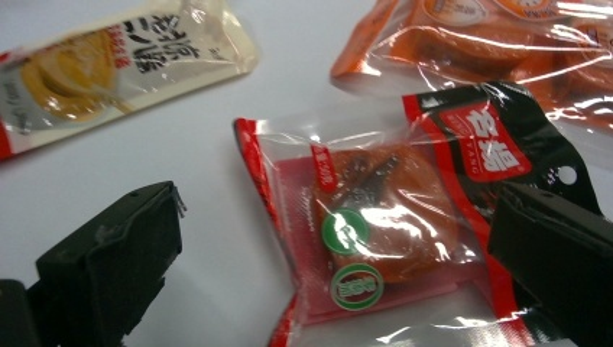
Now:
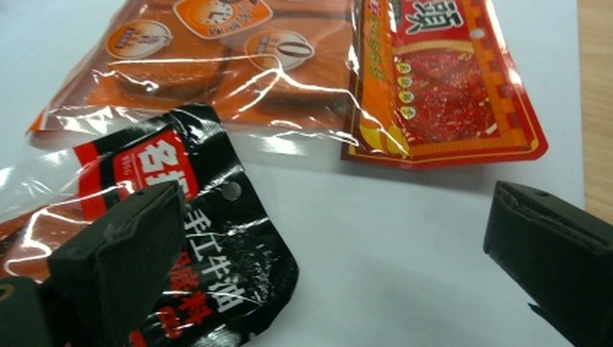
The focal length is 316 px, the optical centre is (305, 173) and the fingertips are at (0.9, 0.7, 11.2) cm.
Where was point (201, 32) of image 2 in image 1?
[517, 12]
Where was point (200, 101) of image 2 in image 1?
[507, 80]
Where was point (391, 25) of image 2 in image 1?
out of view
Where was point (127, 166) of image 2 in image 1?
[460, 126]
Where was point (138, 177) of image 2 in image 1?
[473, 137]
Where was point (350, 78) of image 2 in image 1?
out of view
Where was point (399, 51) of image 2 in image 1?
out of view
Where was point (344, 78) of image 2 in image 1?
out of view
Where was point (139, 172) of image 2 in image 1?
[473, 134]
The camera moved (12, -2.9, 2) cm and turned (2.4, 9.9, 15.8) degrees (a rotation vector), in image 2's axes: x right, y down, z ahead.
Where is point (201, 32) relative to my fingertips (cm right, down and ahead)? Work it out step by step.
Match in image 1: (517, 12)
Lens distortion: small
Corrected for the turn = (517, 12) rotated by (-2.4, -9.9, -15.8) degrees = (399, 1)
Shift in x = 399 - 201 = 198 px
Pixels from centre = 399 - 305 = 94 px
Depth = (focal length · move right - pixels from centre · move ahead) / shift = (316 · 12 - 94 · 2) / 198 = (3792 - 188) / 198 = 3604 / 198 = 18.2 cm
Right of the camera = (x - centre x) · depth / focal length = (201 - 305) · 18.2 / 316 = -6.0 cm
Down from the camera = (y - centre y) · depth / focal length = (32 - 173) · 18.2 / 316 = -8.1 cm
Offset = (right, down, depth) - fingertips = (-6.0, -8.1, 18.2) - (0.9, 0.7, 11.2) = (-6.9, -8.8, 7.0) cm
Is that point where the fingertips would close? no
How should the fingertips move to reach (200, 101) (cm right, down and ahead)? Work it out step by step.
Match in image 1: (507, 80)
Lens distortion: small
Corrected for the turn = (507, 80) rotated by (-2.4, -9.9, -15.8) degrees = (409, 61)
Shift in x = 409 - 200 = 209 px
Pixels from centre = 409 - 305 = 104 px
Depth = (focal length · move right - pixels from centre · move ahead) / shift = (316 · 12 - 104 · 2) / 209 = (3792 - 208) / 209 = 3584 / 209 = 17.1 cm
Right of the camera = (x - centre x) · depth / focal length = (200 - 305) · 17.1 / 316 = -5.7 cm
Down from the camera = (y - centre y) · depth / focal length = (101 - 173) · 17.1 / 316 = -3.9 cm
Offset = (right, down, depth) - fingertips = (-5.7, -3.9, 17.1) - (0.9, 0.7, 11.2) = (-6.6, -4.6, 5.9) cm
Is that point where the fingertips would close? no
